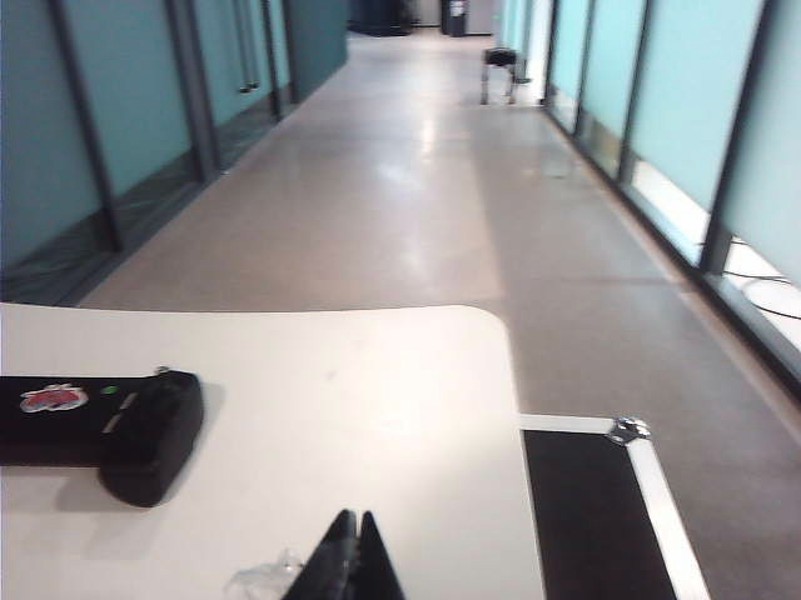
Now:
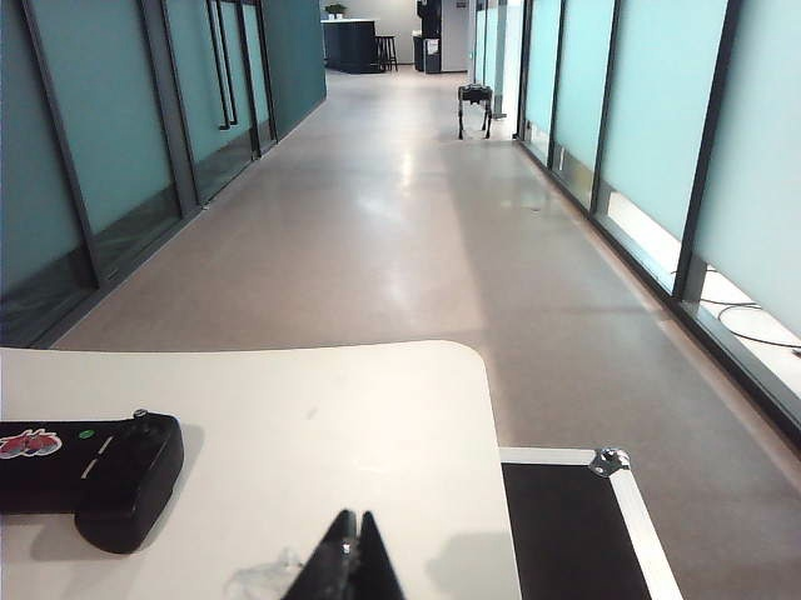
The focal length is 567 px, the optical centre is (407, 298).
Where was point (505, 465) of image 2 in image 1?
[525, 432]
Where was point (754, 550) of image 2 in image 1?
[769, 524]
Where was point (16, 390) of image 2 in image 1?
[41, 346]
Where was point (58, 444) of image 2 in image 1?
[80, 399]
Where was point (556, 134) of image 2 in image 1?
[583, 100]
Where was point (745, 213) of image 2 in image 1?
[777, 183]
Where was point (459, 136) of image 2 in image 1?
[483, 102]
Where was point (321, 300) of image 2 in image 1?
[339, 267]
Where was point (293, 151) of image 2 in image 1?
[313, 116]
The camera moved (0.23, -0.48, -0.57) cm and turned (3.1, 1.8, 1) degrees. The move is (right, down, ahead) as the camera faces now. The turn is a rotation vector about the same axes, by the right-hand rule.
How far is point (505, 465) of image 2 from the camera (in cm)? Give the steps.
Match in image 1: (525, 432)
Lens distortion: small
Without the rotation = (525, 432) rotated by (-3.1, -1.8, -1) degrees = (511, 462)
Disparity in x = 511 - 505 = 6 px, too small to triangulate
Depth ≈ 68.9 cm
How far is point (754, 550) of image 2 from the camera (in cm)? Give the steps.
Match in image 1: (769, 524)
Lens distortion: small
Without the rotation = (769, 524) rotated by (-3.1, -1.8, -1) degrees = (756, 549)
Disparity in x = 756 - 754 = 2 px, too small to triangulate
Depth ≈ 111.2 cm
